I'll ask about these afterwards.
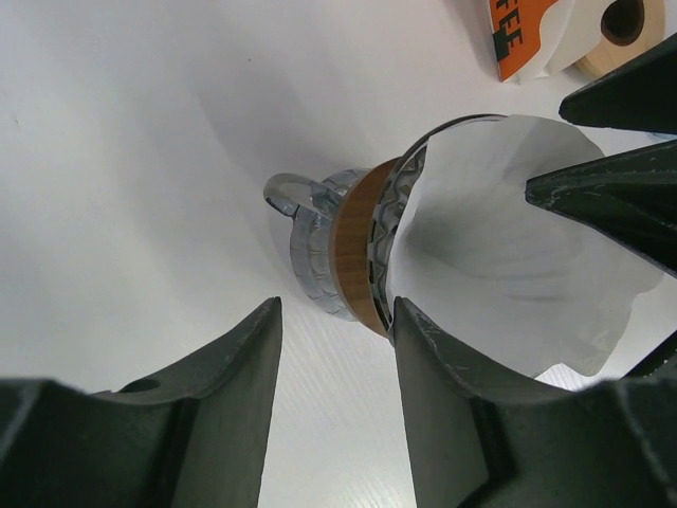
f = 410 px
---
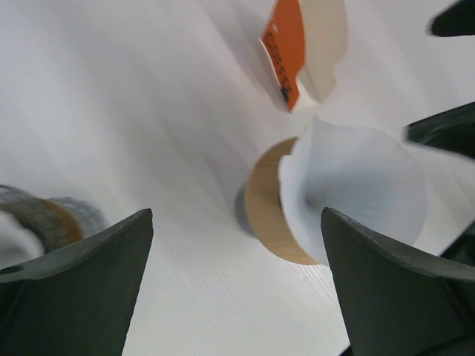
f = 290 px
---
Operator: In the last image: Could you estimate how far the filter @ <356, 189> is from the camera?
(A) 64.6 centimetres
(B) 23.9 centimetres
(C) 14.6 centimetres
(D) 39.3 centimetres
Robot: (B)
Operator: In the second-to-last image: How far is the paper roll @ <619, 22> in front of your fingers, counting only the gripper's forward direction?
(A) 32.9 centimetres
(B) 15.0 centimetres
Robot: (A)
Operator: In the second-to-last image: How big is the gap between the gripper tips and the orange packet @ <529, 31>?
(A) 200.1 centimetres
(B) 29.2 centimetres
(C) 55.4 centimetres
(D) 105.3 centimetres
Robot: (B)
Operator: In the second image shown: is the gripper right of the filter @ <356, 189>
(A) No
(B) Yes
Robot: (A)
